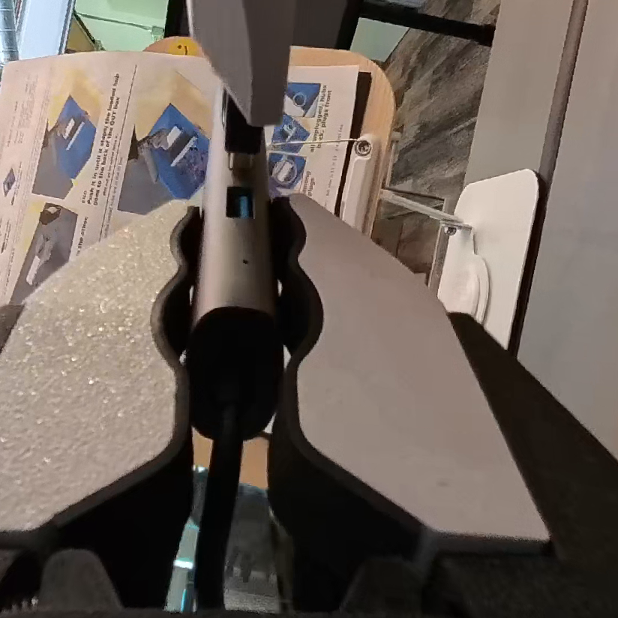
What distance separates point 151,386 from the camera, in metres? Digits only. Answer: 0.080
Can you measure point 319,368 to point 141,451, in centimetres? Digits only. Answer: 2.6
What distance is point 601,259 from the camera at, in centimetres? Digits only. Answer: 38.1
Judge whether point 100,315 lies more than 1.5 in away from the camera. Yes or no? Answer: Yes.
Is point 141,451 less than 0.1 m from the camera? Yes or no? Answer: Yes.
